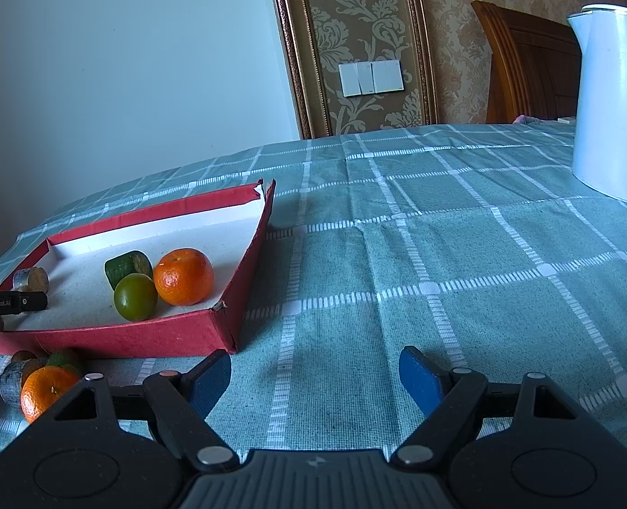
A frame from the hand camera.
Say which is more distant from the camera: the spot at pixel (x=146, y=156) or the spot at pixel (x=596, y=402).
the spot at pixel (x=146, y=156)
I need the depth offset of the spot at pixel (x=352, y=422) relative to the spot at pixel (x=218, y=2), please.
-545 millimetres
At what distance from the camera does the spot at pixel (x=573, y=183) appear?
316 millimetres
